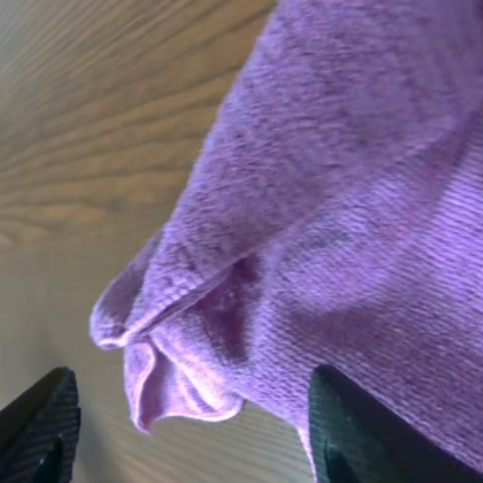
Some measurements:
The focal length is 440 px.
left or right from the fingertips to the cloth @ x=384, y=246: right
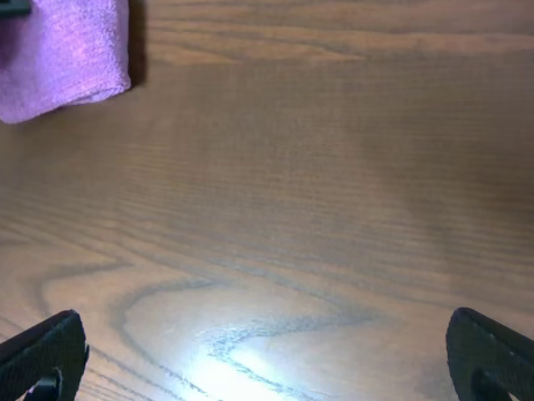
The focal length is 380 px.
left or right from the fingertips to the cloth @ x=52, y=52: left
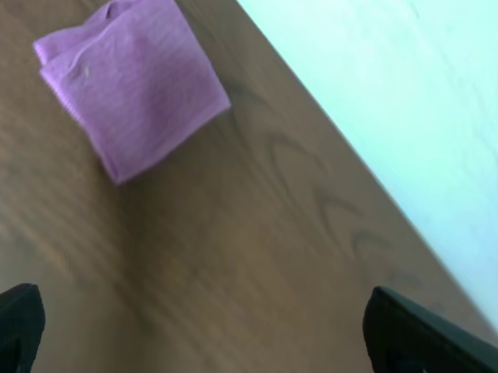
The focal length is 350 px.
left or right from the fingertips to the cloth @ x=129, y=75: left
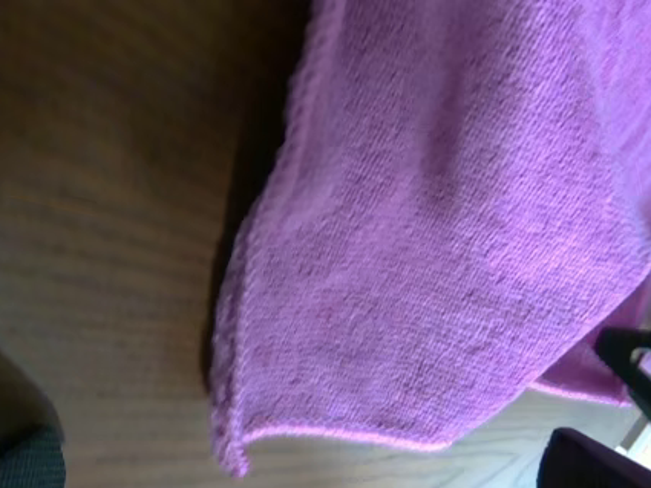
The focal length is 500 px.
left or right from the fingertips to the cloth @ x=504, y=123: right
